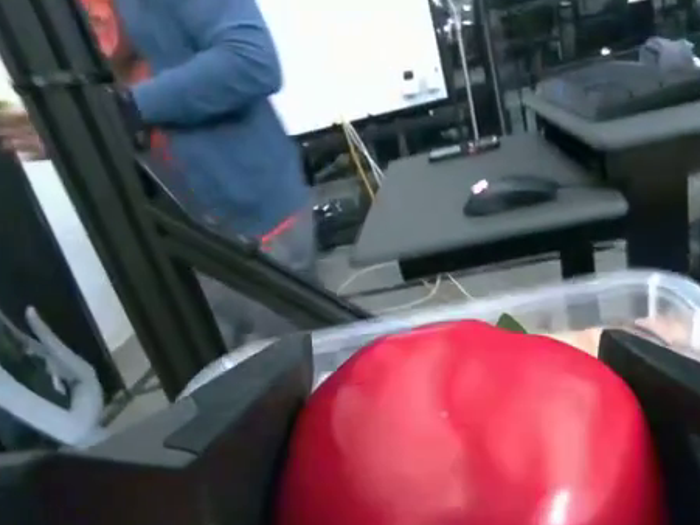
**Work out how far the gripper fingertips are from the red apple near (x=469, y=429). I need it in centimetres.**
3.6

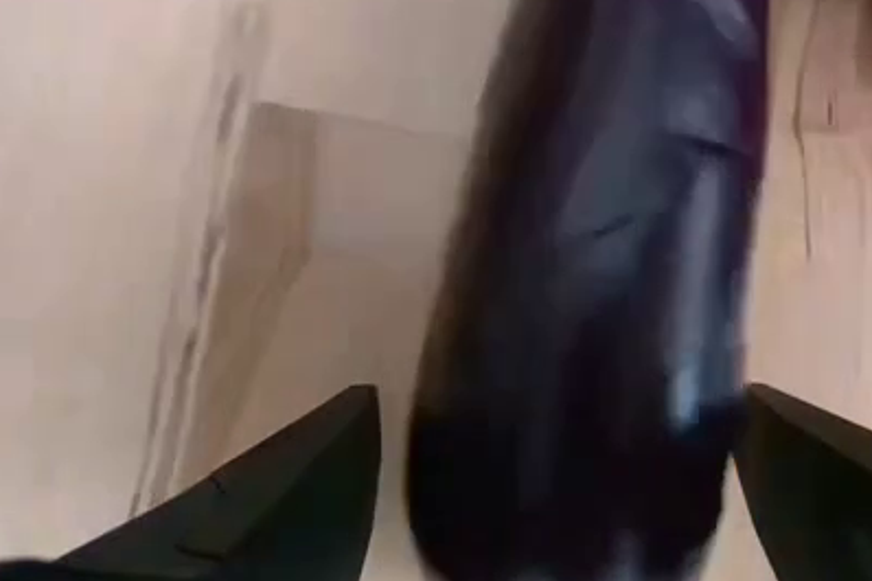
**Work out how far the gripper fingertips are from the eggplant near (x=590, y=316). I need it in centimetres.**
1.9

